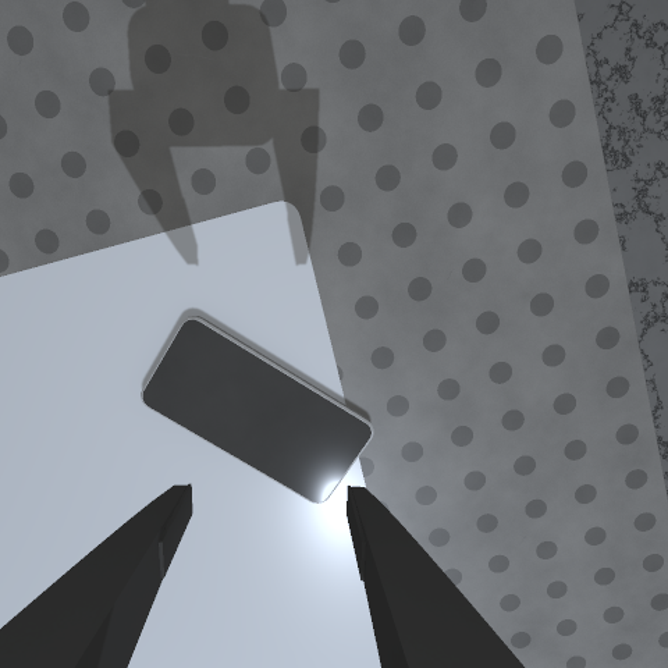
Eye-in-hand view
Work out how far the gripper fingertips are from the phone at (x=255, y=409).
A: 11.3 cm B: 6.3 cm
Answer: A
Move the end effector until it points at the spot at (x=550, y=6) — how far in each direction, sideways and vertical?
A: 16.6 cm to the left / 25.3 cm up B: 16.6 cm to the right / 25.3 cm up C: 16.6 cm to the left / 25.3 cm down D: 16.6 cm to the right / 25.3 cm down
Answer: B
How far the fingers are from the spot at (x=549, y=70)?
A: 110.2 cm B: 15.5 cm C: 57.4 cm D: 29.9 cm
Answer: D
